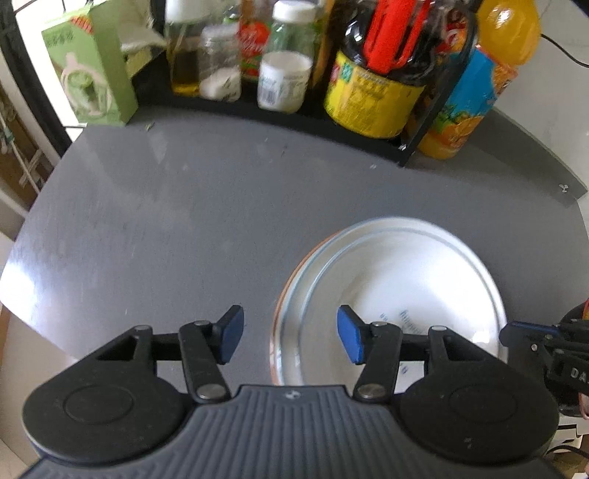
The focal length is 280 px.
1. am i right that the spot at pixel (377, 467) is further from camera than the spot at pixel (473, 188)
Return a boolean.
false
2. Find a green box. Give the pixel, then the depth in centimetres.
(96, 63), 19 cm
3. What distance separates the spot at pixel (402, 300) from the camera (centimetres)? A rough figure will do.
23 cm
